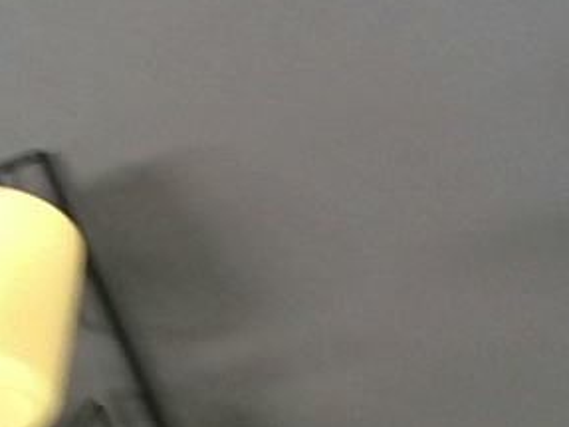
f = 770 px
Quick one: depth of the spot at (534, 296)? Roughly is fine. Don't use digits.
Forty-four centimetres.
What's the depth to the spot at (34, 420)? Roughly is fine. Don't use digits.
Twenty-nine centimetres.
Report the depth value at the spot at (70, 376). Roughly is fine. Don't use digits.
Forty-four centimetres.
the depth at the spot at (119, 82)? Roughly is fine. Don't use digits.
Forty centimetres.
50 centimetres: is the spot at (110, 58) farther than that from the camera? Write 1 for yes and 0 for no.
0
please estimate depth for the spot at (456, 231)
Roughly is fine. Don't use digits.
Forty-three centimetres.
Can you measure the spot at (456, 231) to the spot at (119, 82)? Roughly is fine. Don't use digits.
Twenty centimetres.
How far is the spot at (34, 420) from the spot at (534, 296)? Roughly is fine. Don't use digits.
Twenty-nine centimetres.
